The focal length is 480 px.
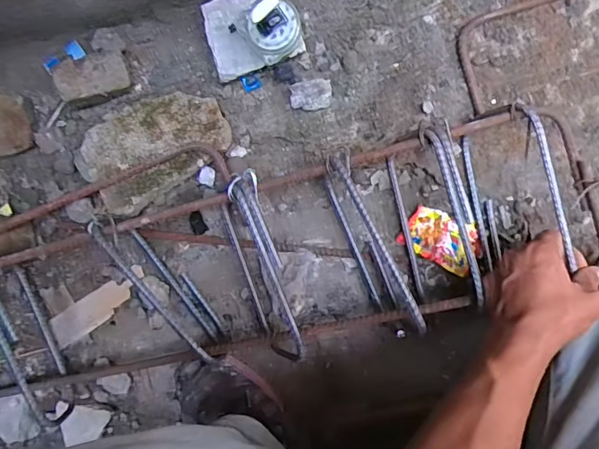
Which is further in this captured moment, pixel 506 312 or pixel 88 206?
pixel 88 206

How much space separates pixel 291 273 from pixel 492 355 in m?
0.26

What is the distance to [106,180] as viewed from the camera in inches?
21.53

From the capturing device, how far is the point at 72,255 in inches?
23.43

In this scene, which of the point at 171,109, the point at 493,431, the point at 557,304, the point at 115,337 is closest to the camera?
the point at 493,431

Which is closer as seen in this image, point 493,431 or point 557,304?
point 493,431

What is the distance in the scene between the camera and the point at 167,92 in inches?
22.71

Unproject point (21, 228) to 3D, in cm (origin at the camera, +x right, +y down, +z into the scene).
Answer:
(-34.3, 0.5, 57.9)

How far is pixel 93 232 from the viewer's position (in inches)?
19.35

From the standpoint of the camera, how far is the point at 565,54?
0.55 m

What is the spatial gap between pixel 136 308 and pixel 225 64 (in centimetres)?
31.9

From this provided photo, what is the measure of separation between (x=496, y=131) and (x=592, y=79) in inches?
4.53

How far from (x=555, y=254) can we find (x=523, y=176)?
6.07 inches

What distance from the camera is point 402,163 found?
57.6cm

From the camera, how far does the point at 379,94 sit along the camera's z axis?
0.57 metres

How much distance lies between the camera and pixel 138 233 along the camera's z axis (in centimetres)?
59.1

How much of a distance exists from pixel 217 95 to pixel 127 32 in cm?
13.3

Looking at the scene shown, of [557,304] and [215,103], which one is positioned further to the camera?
[215,103]

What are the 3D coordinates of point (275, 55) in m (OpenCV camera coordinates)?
(-0.026, -0.185, 0.523)

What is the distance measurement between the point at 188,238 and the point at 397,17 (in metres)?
0.36

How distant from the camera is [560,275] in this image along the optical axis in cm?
42.5

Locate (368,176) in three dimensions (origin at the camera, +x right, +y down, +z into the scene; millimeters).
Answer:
(84, -59, 585)

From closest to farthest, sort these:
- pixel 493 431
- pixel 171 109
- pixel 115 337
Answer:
pixel 493 431 → pixel 171 109 → pixel 115 337
